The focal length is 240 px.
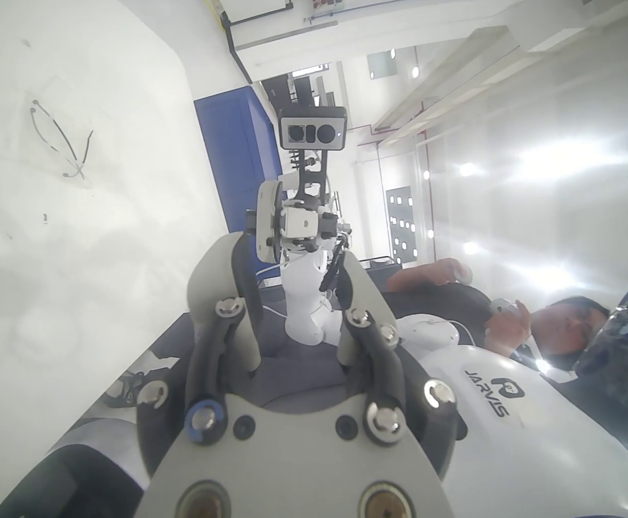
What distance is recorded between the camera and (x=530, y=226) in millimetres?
4153

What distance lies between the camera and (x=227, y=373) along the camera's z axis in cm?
7.3

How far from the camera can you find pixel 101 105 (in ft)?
1.073

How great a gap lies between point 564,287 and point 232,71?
6.301 meters

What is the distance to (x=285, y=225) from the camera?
0.556 ft

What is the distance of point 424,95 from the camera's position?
5.609 meters

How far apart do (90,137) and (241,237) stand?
363mm

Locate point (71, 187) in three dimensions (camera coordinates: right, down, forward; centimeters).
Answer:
(-29.7, -8.7, 26.5)

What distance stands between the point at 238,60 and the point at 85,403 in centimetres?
523.3

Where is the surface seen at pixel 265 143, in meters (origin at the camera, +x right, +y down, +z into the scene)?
(-0.186, -0.442, 0.915)

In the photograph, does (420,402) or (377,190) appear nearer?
(420,402)

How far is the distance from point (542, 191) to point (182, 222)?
5342 millimetres

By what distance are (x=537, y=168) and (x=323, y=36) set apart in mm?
4091

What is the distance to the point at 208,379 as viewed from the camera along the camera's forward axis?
0.066 meters

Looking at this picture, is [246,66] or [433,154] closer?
[246,66]

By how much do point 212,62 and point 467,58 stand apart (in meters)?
4.765

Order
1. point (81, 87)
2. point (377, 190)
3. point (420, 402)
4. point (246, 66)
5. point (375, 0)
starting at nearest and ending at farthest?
point (420, 402)
point (81, 87)
point (375, 0)
point (246, 66)
point (377, 190)

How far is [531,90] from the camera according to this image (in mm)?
3797

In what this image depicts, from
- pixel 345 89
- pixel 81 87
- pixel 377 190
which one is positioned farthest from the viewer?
pixel 377 190

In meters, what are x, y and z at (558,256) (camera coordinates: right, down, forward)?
(3.877, -0.042, 3.794)

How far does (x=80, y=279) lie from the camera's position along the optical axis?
0.860 feet

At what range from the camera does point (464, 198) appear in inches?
213.49

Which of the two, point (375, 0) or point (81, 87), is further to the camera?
point (375, 0)
